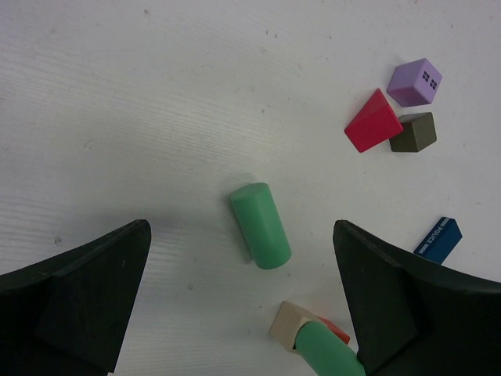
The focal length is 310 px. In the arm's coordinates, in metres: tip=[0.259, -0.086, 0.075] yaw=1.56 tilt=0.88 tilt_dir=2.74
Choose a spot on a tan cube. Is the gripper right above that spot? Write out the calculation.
Tan cube: pixel (293, 316)
Where the gripper would land: (197, 219)
Offset right in the image ≈ 0.075 m
Offset up in the image ≈ -0.082 m
Image right, in the arm's axes = (cos(yaw), sin(yaw)) = (cos(1.56), sin(1.56)) = (0.011, 1.000)
Image up, in the arm's axes = (-sin(yaw), cos(yaw)) = (-1.000, 0.011)
Move = offset right * image right + offset up * image up = 0.075 * (0.011, 1.000) + (-0.082) * (-1.000, 0.011) = (0.083, 0.074) m
Target = tip + move = (0.259, -0.086) + (0.083, 0.074) = (0.342, -0.012) m
Length of the move = sqrt(0.083^2 + 0.074^2) = 0.111 m
Lined up (within 0.02 m)? 0.111 >= 0.02, so no
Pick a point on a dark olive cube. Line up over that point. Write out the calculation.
Dark olive cube: pixel (418, 135)
Where the gripper would land: (197, 219)
Offset right in the image ≈ 0.194 m
Offset up in the image ≈ 0.068 m
Image right, in the arm's axes = (cos(yaw), sin(yaw)) = (cos(1.56), sin(1.56)) = (0.011, 1.000)
Image up, in the arm's axes = (-sin(yaw), cos(yaw)) = (-1.000, 0.011)
Move = offset right * image right + offset up * image up = 0.194 * (0.011, 1.000) + 0.068 * (-1.000, 0.011) = (-0.066, 0.195) m
Target = tip + move = (0.259, -0.086) + (-0.066, 0.195) = (0.193, 0.109) m
Length of the move = sqrt((-0.066)^2 + 0.195^2) = 0.206 m
Already lined up (within 0.02 m)? 0.206 >= 0.02, so no
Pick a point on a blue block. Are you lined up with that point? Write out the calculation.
Blue block: pixel (441, 240)
Where the gripper would land: (197, 219)
Offset right in the image ≈ 0.266 m
Offset up in the image ≈ -0.039 m
Image right, in the arm's axes = (cos(yaw), sin(yaw)) = (cos(1.56), sin(1.56)) = (0.011, 1.000)
Image up, in the arm's axes = (-sin(yaw), cos(yaw)) = (-1.000, 0.011)
Move = offset right * image right + offset up * image up = 0.266 * (0.011, 1.000) + (-0.039) * (-1.000, 0.011) = (0.042, 0.266) m
Target = tip + move = (0.259, -0.086) + (0.042, 0.266) = (0.301, 0.180) m
Length of the move = sqrt(0.042^2 + 0.266^2) = 0.269 m
Lined up (within 0.02 m)? 0.269 >= 0.02, so no
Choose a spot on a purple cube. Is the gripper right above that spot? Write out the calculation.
Purple cube: pixel (415, 82)
Where the gripper would land: (197, 219)
Offset right in the image ≈ 0.184 m
Offset up in the image ≈ 0.113 m
Image right, in the arm's axes = (cos(yaw), sin(yaw)) = (cos(1.56), sin(1.56)) = (0.011, 1.000)
Image up, in the arm's axes = (-sin(yaw), cos(yaw)) = (-1.000, 0.011)
Move = offset right * image right + offset up * image up = 0.184 * (0.011, 1.000) + 0.113 * (-1.000, 0.011) = (-0.111, 0.185) m
Target = tip + move = (0.259, -0.086) + (-0.111, 0.185) = (0.148, 0.099) m
Length of the move = sqrt((-0.111)^2 + 0.185^2) = 0.216 m
Lined up (within 0.02 m)? 0.216 >= 0.02, so no
